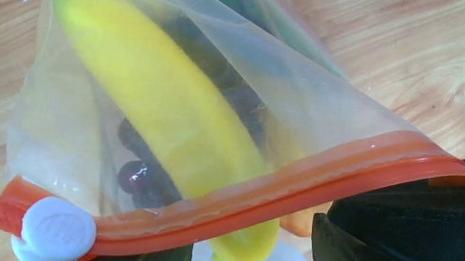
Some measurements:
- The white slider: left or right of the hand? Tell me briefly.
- Left, that's it.
